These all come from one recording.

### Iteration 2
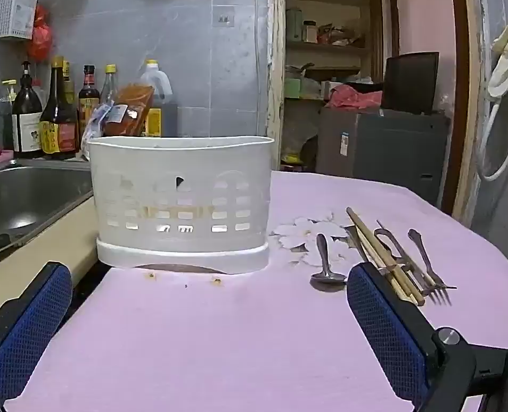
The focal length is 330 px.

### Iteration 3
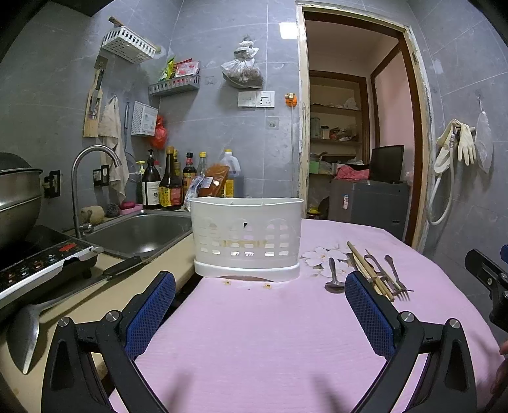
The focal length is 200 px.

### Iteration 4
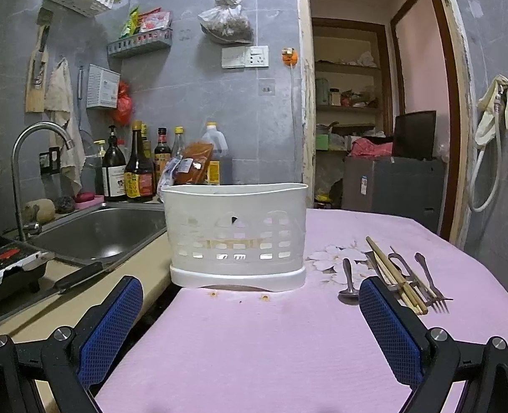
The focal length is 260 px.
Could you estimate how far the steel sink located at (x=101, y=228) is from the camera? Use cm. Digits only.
69.5
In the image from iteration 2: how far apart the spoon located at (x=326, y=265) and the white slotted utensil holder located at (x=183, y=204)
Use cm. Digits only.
15.9
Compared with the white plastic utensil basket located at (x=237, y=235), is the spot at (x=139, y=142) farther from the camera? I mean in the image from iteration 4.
yes
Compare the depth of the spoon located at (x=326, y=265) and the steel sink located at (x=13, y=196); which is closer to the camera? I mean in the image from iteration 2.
spoon
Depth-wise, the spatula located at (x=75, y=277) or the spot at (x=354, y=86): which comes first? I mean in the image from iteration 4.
spatula located at (x=75, y=277)
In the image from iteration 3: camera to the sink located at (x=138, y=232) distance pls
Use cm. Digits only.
70.0
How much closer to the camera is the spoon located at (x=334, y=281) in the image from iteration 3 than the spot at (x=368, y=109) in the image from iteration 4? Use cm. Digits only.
165.3
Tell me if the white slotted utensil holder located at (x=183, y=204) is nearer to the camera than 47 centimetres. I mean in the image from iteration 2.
yes
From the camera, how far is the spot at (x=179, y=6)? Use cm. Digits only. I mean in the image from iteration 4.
79.3
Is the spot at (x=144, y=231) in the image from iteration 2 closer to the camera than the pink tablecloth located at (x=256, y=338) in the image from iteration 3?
no
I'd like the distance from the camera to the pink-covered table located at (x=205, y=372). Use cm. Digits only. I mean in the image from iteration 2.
20.0
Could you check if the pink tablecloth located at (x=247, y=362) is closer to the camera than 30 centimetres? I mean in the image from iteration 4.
yes
